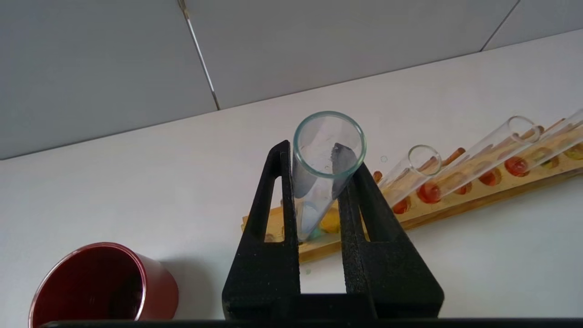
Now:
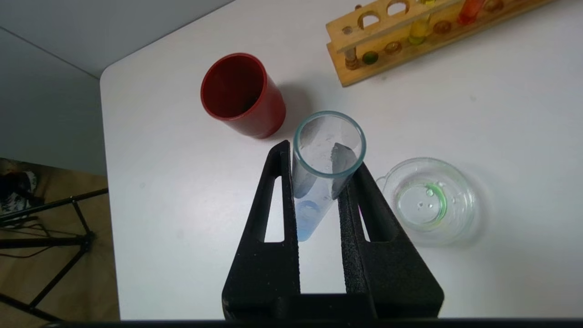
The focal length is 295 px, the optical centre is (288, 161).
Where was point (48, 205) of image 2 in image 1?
out of view
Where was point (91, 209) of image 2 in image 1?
out of view
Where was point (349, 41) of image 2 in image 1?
hidden
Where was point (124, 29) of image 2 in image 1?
out of view
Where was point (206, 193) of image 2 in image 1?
out of view
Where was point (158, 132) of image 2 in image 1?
out of view
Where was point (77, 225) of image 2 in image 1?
out of view
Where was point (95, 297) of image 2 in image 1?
out of view
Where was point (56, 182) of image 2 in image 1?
out of view
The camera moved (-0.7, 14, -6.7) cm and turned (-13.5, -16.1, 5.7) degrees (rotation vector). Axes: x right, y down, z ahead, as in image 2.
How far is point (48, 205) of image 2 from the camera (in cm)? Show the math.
Match in image 1: out of view, so can't triangulate
Depth ≈ 113.3 cm
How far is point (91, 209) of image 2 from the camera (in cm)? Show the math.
Match in image 1: out of view, so can't triangulate
Depth ≈ 146.9 cm
